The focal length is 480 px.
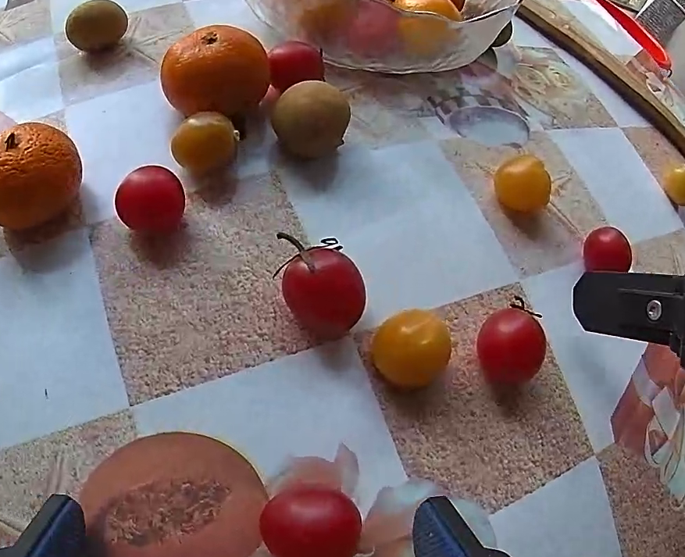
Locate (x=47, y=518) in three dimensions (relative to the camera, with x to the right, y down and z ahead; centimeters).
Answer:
(-6.3, 5.1, 8.0)

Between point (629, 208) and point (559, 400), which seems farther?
point (629, 208)

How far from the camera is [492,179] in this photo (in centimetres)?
18.2

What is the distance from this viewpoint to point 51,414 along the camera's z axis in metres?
0.11

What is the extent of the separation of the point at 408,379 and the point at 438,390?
1.6 centimetres

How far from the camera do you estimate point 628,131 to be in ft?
0.76

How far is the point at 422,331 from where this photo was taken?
0.411 ft

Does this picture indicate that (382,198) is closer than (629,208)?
Yes

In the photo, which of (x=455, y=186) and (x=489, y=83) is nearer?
(x=455, y=186)

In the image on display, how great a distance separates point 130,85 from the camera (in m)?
0.17

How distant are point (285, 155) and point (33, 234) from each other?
0.297 feet

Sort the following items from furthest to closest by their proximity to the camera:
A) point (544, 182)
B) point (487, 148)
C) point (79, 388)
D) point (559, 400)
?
point (487, 148) > point (544, 182) > point (559, 400) > point (79, 388)

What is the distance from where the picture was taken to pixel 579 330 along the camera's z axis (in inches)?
6.25

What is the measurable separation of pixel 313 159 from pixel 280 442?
0.10 meters

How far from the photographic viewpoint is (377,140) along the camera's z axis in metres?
0.18

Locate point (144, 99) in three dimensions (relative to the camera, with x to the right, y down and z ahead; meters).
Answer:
(-0.074, -0.074, 0.170)

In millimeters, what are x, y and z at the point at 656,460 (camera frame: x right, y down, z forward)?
(121, 58, 143)

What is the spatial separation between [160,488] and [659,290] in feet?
0.48

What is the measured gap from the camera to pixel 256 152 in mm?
165

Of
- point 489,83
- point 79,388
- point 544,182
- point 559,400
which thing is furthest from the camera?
point 489,83

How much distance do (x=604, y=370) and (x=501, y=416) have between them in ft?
0.16

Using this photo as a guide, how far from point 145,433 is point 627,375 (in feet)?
0.54

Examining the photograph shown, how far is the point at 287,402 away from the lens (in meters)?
0.13
